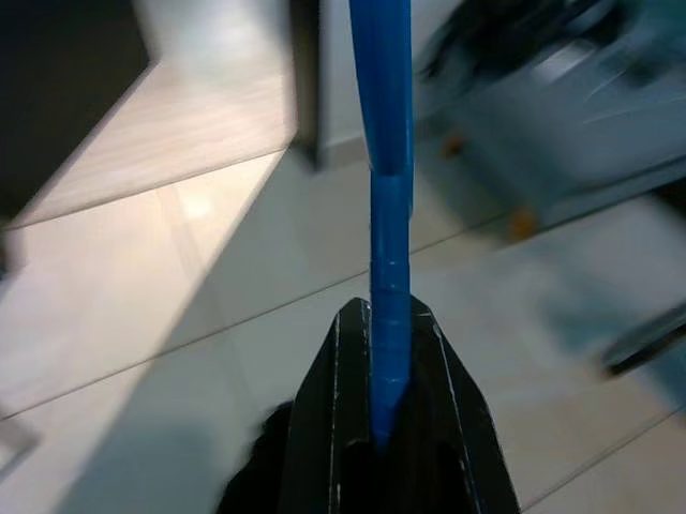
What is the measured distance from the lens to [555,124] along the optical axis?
2.789 feet

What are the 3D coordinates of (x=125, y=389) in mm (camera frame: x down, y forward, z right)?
(263, 872, -443)

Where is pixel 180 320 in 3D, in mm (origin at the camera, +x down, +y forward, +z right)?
(136, 946, -361)

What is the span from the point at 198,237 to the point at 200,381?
1.169 feet

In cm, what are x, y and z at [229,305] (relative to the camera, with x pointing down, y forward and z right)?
(10.6, 96.5, -25.9)

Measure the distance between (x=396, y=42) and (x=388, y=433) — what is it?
58 mm

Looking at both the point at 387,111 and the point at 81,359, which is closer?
the point at 387,111

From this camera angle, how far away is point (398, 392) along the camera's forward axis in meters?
0.070

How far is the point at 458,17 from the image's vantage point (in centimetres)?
90.1

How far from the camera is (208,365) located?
90.0 centimetres

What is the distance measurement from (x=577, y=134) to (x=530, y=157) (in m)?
0.093

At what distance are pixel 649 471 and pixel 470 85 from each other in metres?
0.842

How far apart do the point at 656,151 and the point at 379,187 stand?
101.5 cm

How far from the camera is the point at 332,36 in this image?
91.8cm

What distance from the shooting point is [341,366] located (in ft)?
0.254

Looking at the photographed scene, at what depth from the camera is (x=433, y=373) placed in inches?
3.00

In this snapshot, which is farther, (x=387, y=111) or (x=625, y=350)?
(x=625, y=350)

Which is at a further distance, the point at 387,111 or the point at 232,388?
the point at 232,388

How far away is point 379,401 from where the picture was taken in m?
0.070

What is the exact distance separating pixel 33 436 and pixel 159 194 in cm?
59.7

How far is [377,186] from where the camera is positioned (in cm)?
7.2
